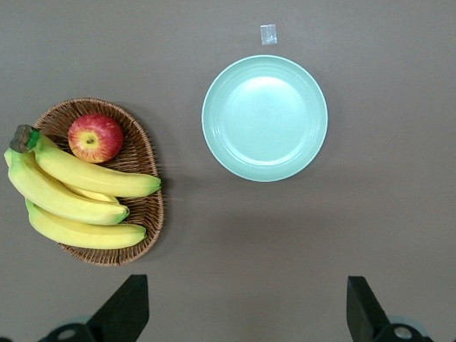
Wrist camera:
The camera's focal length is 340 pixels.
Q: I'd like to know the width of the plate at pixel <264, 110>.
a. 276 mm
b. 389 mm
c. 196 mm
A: c
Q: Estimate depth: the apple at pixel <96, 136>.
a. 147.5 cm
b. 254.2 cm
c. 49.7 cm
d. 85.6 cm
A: c
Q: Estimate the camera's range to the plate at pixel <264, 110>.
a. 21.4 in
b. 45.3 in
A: a
